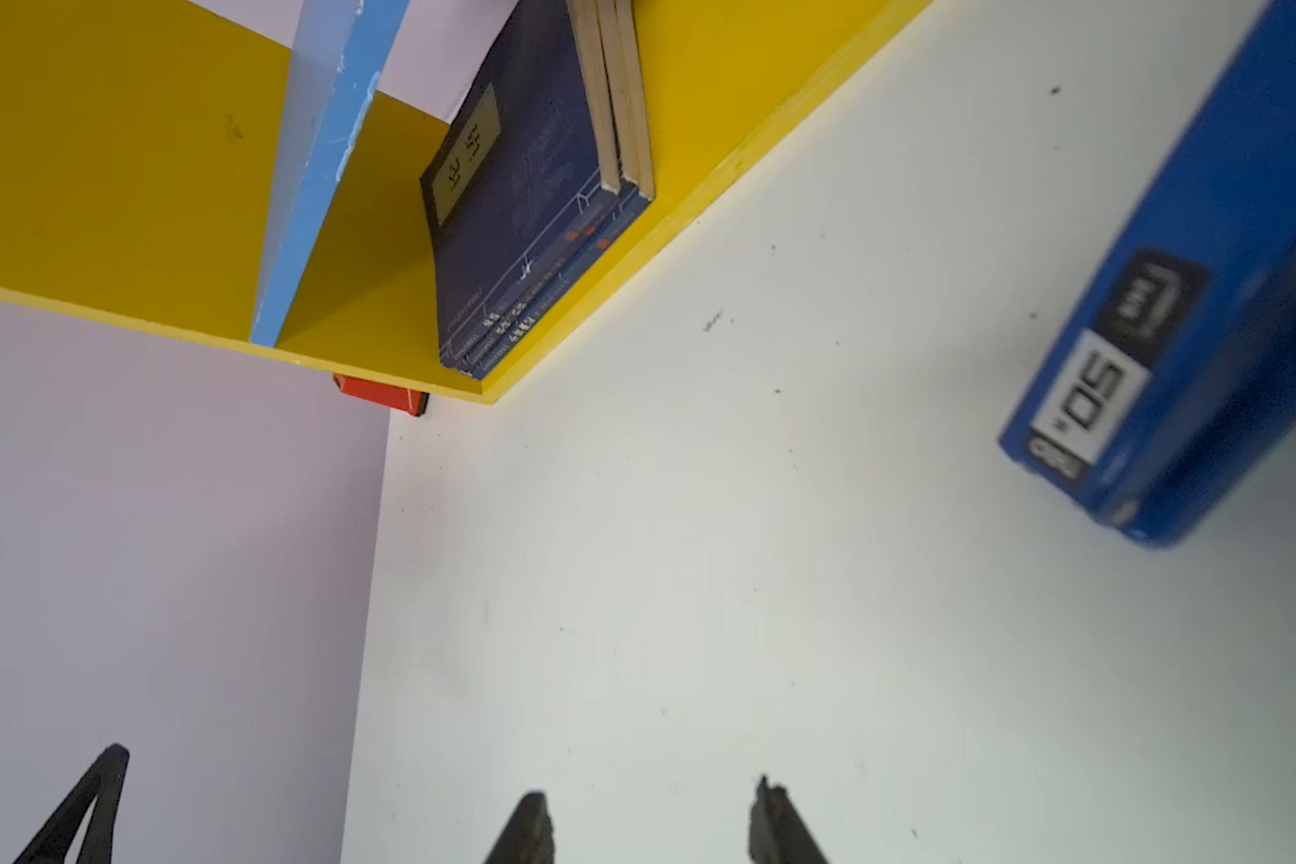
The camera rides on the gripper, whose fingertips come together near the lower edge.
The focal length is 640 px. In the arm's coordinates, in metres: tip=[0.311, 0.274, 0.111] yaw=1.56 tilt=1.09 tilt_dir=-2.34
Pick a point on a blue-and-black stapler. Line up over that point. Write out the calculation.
Blue-and-black stapler: pixel (1271, 233)
Going straight down, the gripper lands at: (998, 745)
Offset right in the picture ≈ 0.066 m
Offset up in the picture ≈ 0.082 m
Picture right, in the arm's axes = (cos(yaw), sin(yaw)) = (cos(1.56), sin(1.56)) = (0.011, 1.000)
Picture up, in the arm's axes = (-sin(yaw), cos(yaw)) = (-1.000, 0.011)
Move = offset right × picture right + offset up × picture up = 0.066 × (0.011, 1.000) + 0.082 × (-1.000, 0.011) = (-0.081, 0.067) m
Target = tip + move = (0.311, 0.274) + (-0.081, 0.067) = (0.230, 0.341) m
Distance to move = √((-0.081)² + 0.067²) = 0.105 m
Already lined up (within 0.02 m)? 0.105 ≥ 0.02, so no
